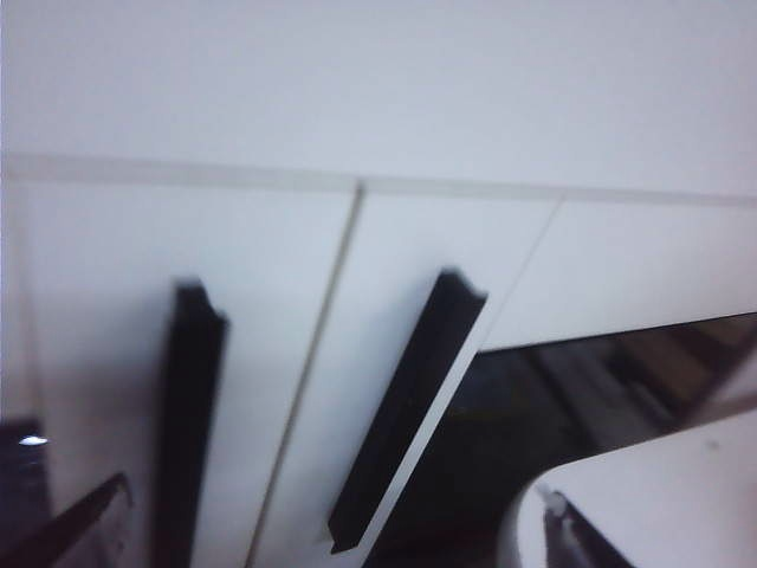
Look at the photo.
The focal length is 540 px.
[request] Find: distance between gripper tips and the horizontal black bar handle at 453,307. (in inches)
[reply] About 3.3 inches
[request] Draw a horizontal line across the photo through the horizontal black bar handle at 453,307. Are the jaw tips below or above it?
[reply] Below
